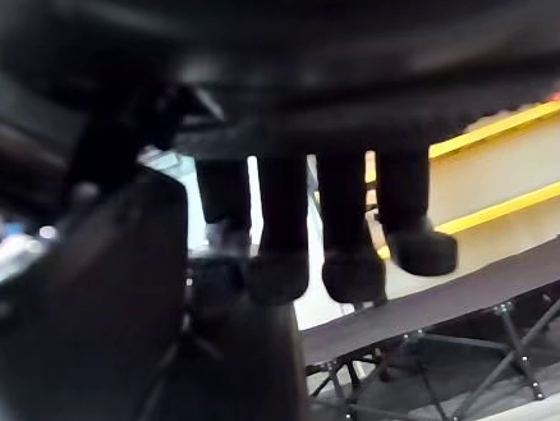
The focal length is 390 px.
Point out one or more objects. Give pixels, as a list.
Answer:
- folding cot (468,312)

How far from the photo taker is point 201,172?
0.110 m

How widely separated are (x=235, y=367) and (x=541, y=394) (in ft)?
5.456

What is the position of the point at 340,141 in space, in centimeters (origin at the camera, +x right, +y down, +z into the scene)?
(1.0, -1.1, 6.5)

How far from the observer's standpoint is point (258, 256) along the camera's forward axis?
0.106 meters

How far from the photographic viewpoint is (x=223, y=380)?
0.089m

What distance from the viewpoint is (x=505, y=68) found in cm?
5.2

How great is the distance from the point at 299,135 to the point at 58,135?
0.116ft

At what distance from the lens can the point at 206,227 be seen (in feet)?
0.372

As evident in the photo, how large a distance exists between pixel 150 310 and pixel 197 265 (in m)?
0.029

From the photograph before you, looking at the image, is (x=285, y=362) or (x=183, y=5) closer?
(x=183, y=5)

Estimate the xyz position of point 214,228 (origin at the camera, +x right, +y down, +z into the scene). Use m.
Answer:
(-0.020, 0.006, 0.116)

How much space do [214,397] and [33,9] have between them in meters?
0.080

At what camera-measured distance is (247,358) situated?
0.095 m

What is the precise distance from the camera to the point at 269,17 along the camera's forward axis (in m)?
0.046

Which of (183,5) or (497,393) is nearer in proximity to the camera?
(183,5)

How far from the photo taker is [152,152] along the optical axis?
0.069m

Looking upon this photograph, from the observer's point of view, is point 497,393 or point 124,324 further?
point 497,393
